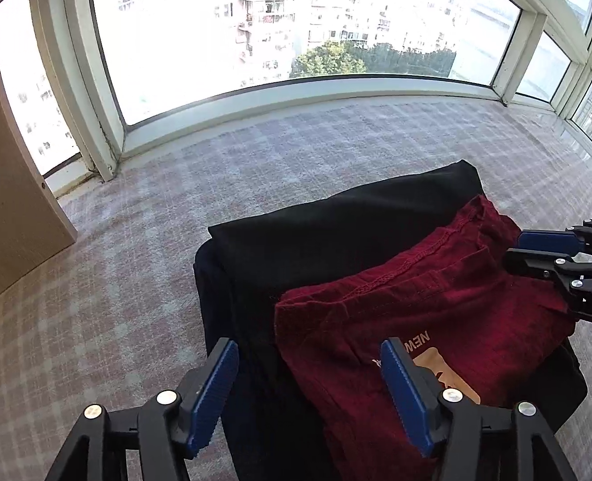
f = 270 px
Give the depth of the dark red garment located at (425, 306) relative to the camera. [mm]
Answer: approximately 136 mm
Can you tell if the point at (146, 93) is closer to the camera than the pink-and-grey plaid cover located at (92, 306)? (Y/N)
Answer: N
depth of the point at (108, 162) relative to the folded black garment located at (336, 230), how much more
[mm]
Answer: approximately 80 mm
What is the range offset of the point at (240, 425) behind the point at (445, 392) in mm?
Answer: approximately 63 mm
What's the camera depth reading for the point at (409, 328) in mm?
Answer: approximately 132 mm
